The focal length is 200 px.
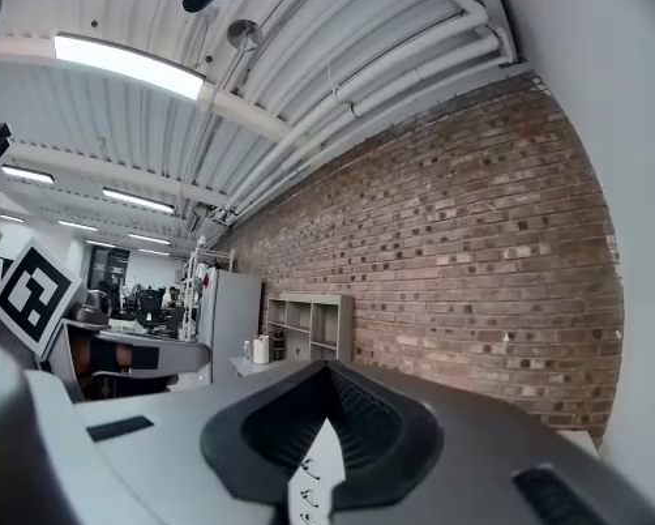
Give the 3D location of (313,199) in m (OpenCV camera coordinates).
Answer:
(-0.123, -0.574, 1.751)

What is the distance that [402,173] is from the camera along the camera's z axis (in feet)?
3.72

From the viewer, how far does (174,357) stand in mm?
134

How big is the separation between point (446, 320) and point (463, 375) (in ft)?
0.87

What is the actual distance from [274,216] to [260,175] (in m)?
0.53

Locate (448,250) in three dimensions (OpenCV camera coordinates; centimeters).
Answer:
(58.7, -6.3, 88.2)

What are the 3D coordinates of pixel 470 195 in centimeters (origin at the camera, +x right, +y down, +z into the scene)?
(70.1, -33.4, 83.1)

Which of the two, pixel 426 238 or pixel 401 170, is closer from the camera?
pixel 426 238

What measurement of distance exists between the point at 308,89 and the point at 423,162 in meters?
1.07

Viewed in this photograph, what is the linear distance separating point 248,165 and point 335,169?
4.184 feet

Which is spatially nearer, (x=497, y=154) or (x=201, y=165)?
(x=497, y=154)

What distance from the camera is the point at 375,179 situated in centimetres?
128.6

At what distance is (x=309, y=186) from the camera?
1.84 meters

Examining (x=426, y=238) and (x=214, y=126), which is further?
(x=214, y=126)

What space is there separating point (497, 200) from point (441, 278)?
46.0 centimetres

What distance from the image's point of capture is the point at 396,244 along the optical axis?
3.607 feet

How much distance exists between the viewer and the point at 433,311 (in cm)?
88.4

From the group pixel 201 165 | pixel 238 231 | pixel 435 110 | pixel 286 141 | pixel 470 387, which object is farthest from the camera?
pixel 238 231

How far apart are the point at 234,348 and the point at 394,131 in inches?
90.99

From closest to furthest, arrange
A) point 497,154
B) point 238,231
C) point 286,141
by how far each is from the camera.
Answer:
point 497,154
point 286,141
point 238,231

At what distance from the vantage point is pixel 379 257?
45.83 inches

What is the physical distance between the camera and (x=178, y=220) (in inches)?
135.79

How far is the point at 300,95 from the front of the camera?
4.392 feet
